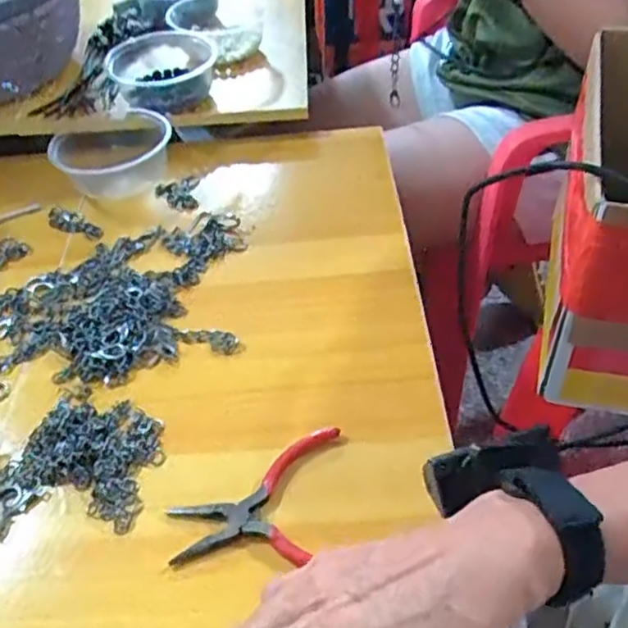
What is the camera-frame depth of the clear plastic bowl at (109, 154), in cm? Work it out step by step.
Opposite edges: (55, 167), (172, 127)
Physical span parallel to the image plane ~ 12.1 cm
Apparent span = sqrt((172 - 55)**2 + (167 - 127)**2) = 124 px
Focal length ~ 650 px
Distance from the camera = focal length * physical span / apparent span = 650 * 12.1 / 124 = 63.4 cm
